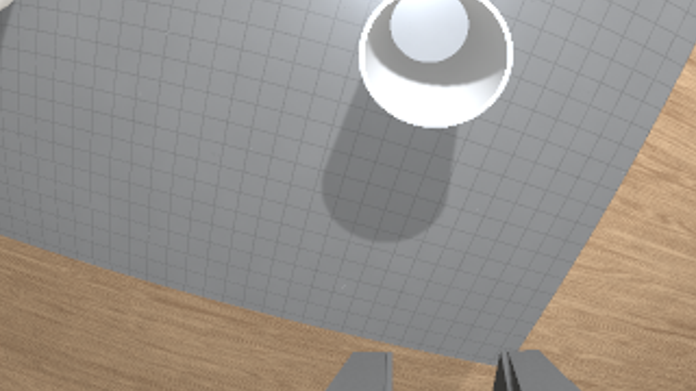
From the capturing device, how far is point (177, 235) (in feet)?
1.65

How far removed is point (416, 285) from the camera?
50.8 centimetres

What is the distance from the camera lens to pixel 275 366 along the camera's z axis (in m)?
1.69

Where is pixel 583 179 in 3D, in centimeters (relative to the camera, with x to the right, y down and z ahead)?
(20.3, -1.6, 43.4)

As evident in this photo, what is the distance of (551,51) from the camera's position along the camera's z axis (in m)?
0.38

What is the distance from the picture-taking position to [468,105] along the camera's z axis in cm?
32.8

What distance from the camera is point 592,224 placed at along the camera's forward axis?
45.6 cm

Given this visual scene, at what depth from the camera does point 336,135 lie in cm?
43.6

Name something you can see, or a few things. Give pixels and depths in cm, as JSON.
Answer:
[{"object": "cup", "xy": [436, 55], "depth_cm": 39.0}]

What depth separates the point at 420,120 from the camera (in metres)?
0.33
